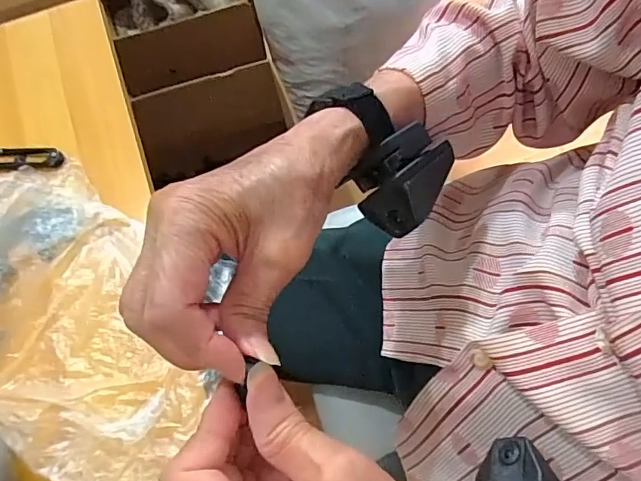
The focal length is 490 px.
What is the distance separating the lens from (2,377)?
396mm

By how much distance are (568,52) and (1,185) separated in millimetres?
426

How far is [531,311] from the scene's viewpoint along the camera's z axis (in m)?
0.27

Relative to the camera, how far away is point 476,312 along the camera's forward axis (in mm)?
292

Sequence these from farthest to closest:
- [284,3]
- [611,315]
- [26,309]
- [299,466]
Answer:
[284,3], [26,309], [611,315], [299,466]

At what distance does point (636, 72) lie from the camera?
253 mm

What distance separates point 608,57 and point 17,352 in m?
0.46

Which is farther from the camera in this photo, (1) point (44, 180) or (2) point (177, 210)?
(1) point (44, 180)

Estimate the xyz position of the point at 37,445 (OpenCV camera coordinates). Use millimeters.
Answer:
(-206, 152, 369)

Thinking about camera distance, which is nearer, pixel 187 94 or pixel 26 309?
pixel 26 309

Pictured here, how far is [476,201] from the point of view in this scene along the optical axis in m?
0.38

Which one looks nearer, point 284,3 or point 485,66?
point 485,66

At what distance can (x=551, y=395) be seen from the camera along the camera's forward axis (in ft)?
0.78

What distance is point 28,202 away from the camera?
0.44 m

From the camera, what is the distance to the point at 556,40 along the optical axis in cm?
26.2

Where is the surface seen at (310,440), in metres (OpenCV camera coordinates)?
(-0.003, 0.078, 0.188)

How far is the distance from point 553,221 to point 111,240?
0.35m

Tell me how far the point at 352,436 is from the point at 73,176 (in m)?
0.35

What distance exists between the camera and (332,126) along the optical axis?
0.789 ft

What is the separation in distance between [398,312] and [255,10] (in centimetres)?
69.8

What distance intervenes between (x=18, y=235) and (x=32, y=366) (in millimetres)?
112

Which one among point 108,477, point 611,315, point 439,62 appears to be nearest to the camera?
point 611,315

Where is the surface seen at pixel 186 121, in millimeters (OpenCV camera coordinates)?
(-232, -209, 895)
